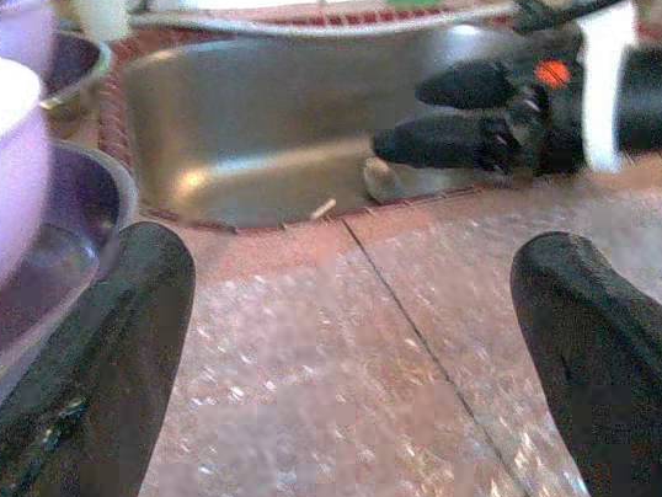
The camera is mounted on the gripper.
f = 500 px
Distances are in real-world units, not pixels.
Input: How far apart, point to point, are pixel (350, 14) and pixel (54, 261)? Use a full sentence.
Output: Pixel (54, 261) lies at a distance from pixel (350, 14) of about 44.5 cm.
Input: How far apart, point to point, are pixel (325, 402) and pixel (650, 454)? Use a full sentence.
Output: Pixel (650, 454) lies at a distance from pixel (325, 402) of about 9.2 cm.
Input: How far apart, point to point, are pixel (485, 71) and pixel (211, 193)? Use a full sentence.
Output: Pixel (211, 193) lies at a distance from pixel (485, 71) of about 32.3 cm.
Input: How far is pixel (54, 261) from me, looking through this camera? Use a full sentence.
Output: The estimated depth of pixel (54, 261) from the camera is 17.2 cm.
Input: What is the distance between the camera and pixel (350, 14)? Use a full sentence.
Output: From the lens, pixel (350, 14) is about 52.0 cm away.
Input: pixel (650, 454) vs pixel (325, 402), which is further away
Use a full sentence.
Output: Depth comparison of pixel (650, 454) and pixel (325, 402): the farther is pixel (325, 402).
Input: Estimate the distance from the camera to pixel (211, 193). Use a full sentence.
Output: Pixel (211, 193) lies at roughly 49.9 cm from the camera.
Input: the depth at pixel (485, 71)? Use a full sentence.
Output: From where the picture was taken, pixel (485, 71) is about 24.4 cm away.
